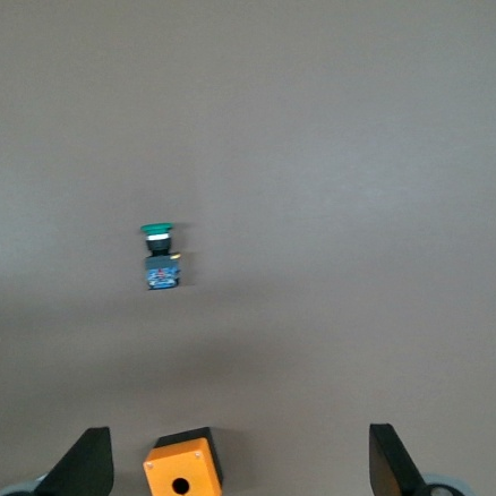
Vertical misalignment, gripper frame, to the orange box seen at (182,470): how much and which way?
down by 0.21 meters
Align with the orange box seen at (182,470): left or right?
left
